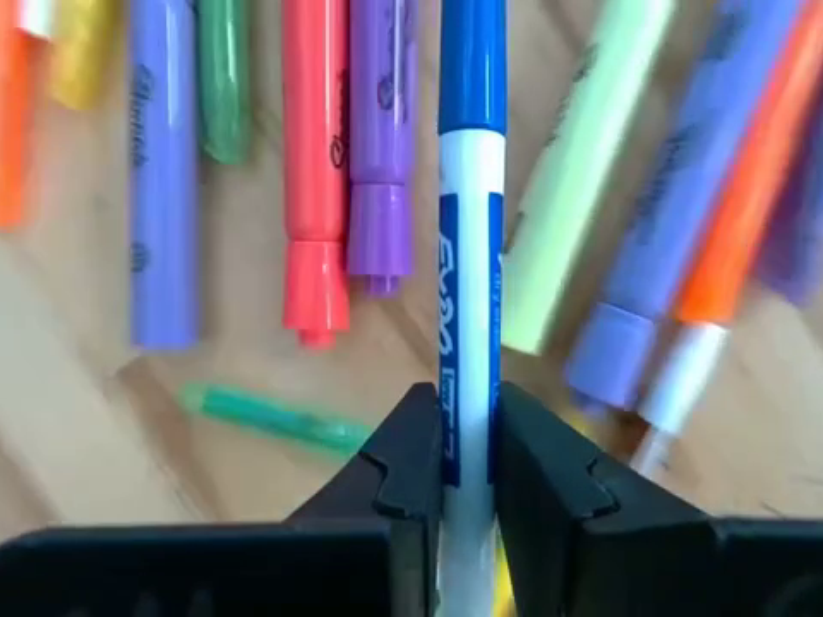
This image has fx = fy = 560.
If I flick the green marker at x=566, y=185 sideways toward whichever left-or-right border of the image is closest, does it go right or left?

right

With y measured downward from the top of the image, whose center has the lower y number, the green marker at x=566, y=185 or the blue-and-white marker at x=475, y=31?

the blue-and-white marker

